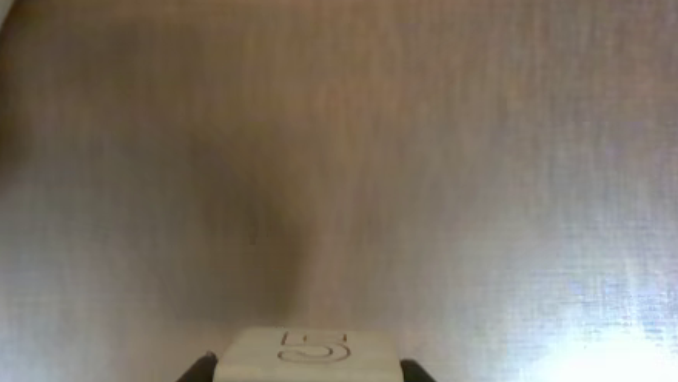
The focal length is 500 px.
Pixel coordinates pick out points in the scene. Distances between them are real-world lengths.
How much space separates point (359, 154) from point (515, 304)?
5.5 cm

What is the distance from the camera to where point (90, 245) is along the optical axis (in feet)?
0.40

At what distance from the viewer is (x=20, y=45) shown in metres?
0.11

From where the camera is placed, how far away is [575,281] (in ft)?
0.42

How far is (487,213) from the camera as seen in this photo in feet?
0.41

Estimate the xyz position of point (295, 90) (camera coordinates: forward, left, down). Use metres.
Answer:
(0.117, 0.010, -0.024)

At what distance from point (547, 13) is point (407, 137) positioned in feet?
0.14

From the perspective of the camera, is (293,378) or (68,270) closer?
(293,378)

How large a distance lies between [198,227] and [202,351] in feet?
0.11

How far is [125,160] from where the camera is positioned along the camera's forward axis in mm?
118

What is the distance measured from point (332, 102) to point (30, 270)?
8.8cm

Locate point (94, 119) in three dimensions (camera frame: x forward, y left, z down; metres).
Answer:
(0.116, 0.059, -0.017)

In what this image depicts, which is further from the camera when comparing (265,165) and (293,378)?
(265,165)

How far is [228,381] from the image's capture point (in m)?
0.08

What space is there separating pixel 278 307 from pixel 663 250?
0.10m

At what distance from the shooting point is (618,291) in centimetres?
13.0

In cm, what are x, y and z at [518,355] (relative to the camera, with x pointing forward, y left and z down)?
(13.2, -4.6, 4.3)

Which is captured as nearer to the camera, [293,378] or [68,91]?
[293,378]

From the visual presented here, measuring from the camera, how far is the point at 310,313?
0.13 meters

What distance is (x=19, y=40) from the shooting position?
0.368ft

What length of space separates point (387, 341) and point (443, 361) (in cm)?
3.8
